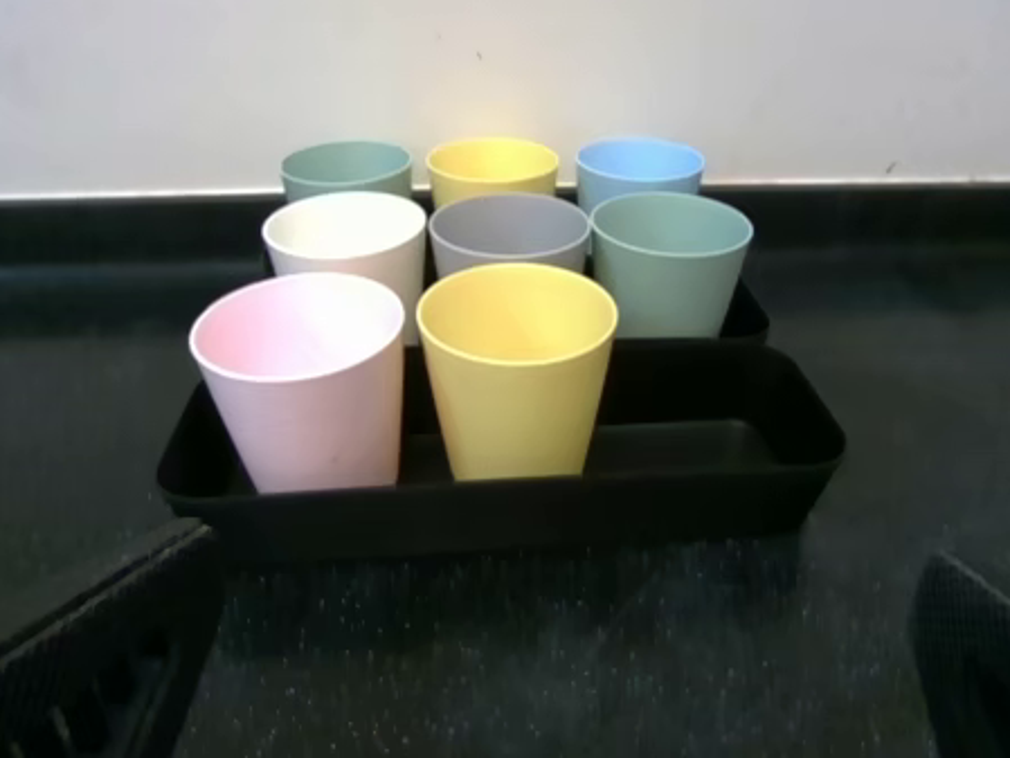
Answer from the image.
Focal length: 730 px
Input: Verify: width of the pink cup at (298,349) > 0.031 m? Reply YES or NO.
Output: YES
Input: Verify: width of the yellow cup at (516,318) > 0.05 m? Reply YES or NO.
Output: YES
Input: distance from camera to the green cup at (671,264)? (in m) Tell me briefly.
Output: I'd estimate 0.335 m.
